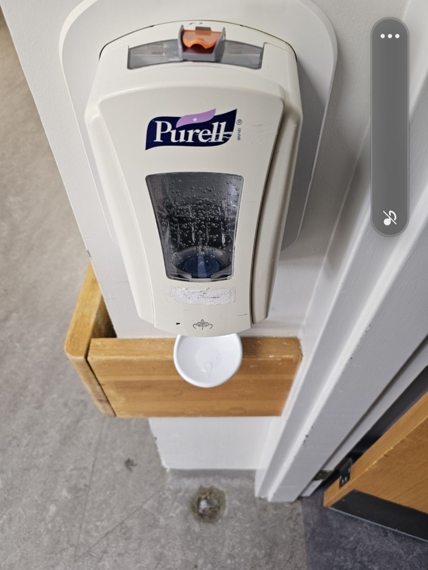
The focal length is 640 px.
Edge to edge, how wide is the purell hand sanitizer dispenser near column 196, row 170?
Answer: Around 5.2 in, I'd say.
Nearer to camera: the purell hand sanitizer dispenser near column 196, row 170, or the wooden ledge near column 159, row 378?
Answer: The purell hand sanitizer dispenser, by the look of it.
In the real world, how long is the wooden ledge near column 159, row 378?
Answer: I'd say 11.0 in.
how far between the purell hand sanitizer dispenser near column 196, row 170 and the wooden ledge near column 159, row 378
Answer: approx 15.9 in
